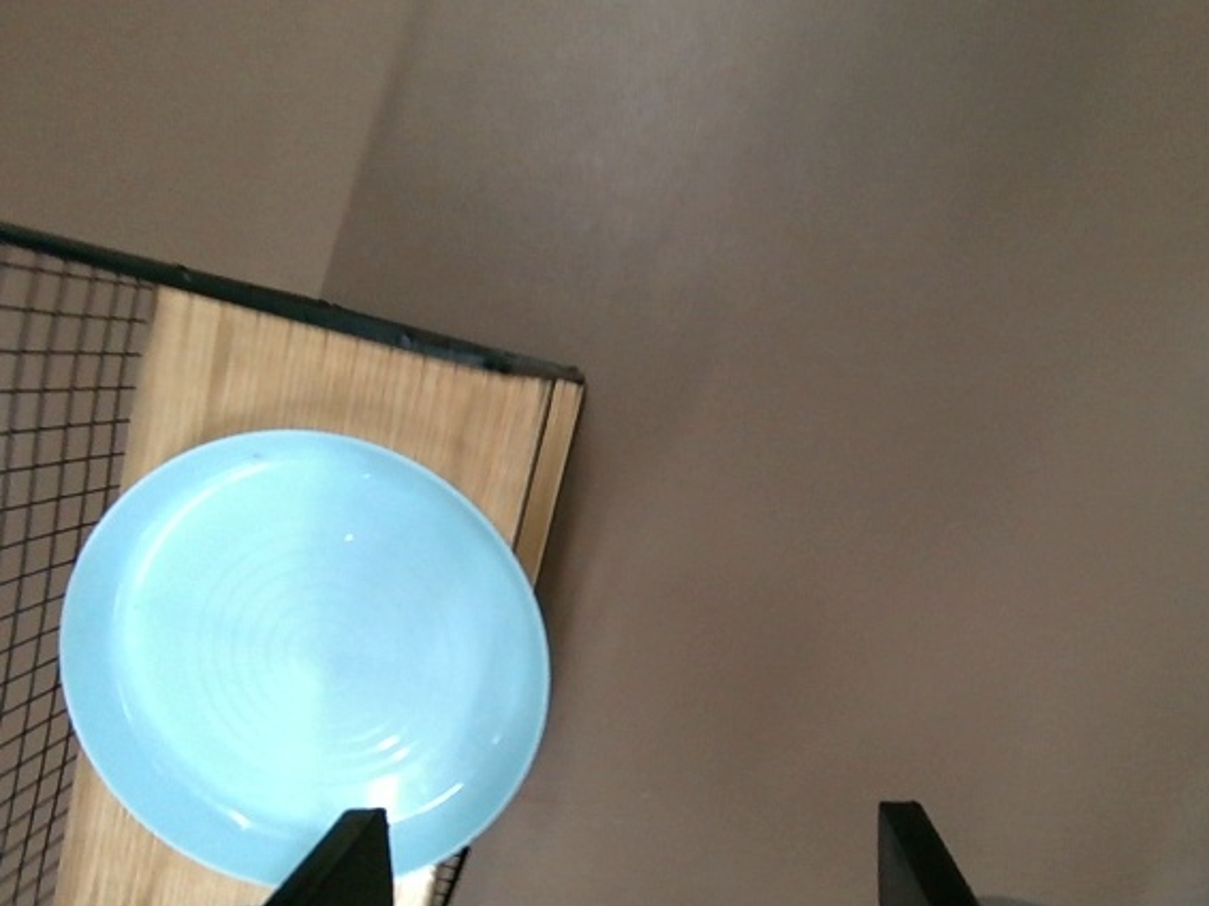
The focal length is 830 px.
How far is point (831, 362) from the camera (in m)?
0.48
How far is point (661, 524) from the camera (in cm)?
49.2
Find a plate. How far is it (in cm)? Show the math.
Location: (306, 631)
Opposite edges: (61, 678), (544, 632)
Apparent size = √((544 − 61)² + (678 − 632)²) = 485 px
Physical size ≈ 17.9 cm
Distance = focal length × physical size ÷ apparent size = 830 × 17.9 ÷ 485 = 30.6 cm
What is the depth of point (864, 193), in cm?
46.1
